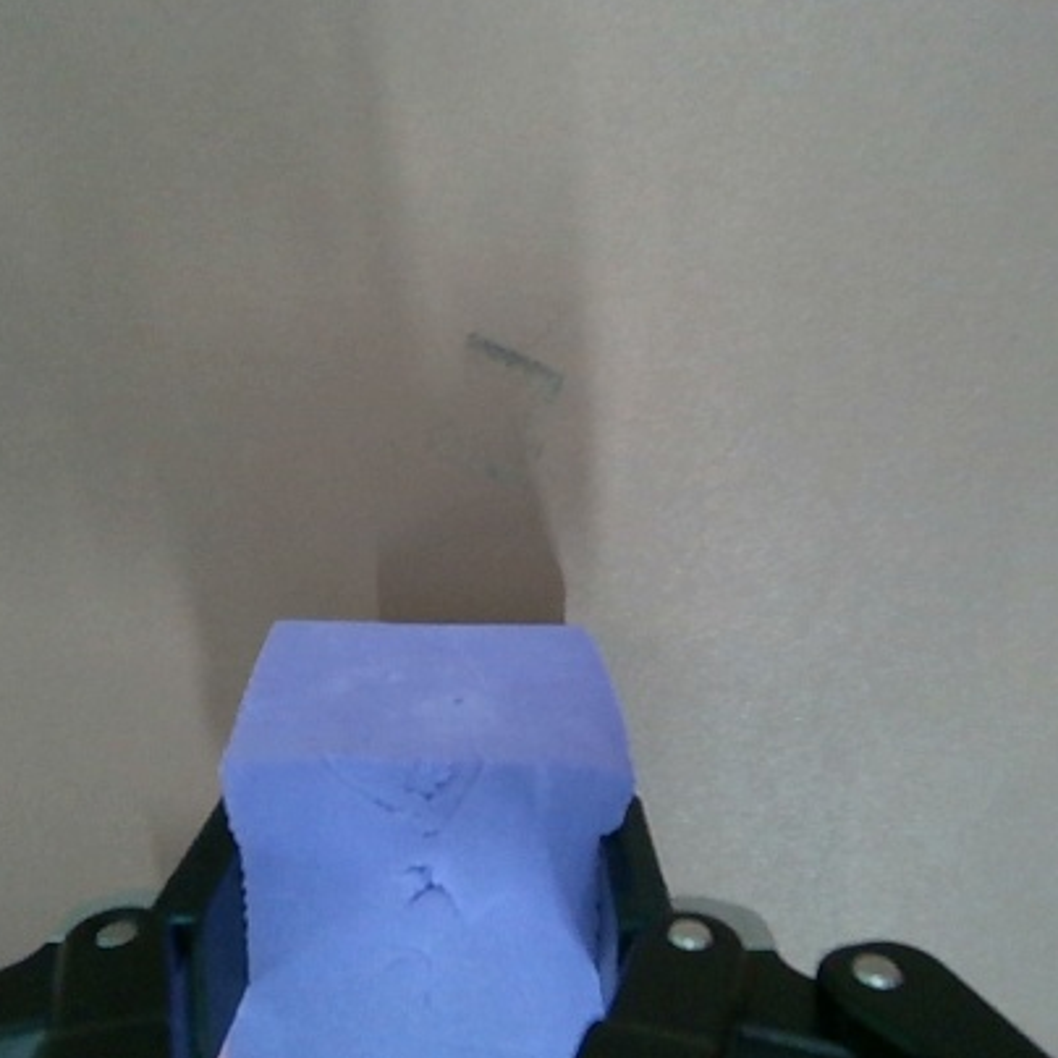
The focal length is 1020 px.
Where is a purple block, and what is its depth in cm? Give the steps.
Position in the image: (428, 784)
Edges: (244, 870), (598, 870)
Size in pixels = 598 - 244 = 354 px
True size ≈ 4.9 cm
Depth = focal length × true size / size in pixels = 1020 × 4.9 / 354 = 14.1 cm
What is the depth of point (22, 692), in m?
0.211
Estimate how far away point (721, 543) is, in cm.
20.1
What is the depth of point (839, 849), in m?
0.215
